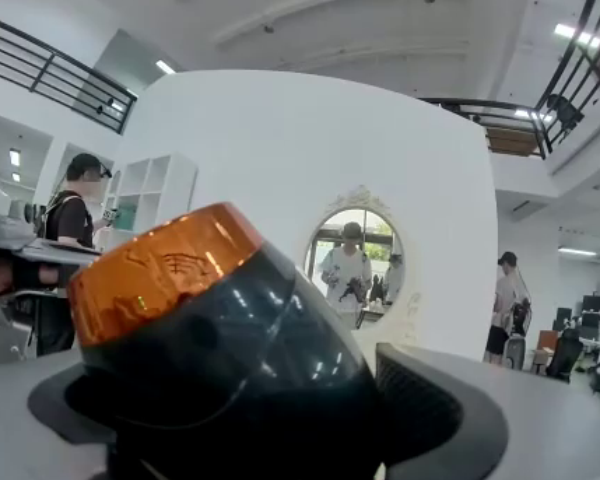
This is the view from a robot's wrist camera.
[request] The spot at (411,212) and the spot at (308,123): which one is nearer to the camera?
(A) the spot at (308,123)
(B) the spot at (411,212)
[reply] (B)
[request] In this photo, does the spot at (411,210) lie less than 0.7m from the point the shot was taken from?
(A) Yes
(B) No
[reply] (B)
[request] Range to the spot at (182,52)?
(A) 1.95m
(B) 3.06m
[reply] (B)
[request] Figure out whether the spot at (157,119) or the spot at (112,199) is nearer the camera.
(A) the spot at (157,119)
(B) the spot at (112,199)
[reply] (B)
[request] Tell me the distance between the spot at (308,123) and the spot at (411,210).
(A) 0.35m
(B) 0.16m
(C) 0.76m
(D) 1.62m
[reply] (C)
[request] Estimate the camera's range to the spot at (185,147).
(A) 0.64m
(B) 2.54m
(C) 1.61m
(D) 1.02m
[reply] (C)
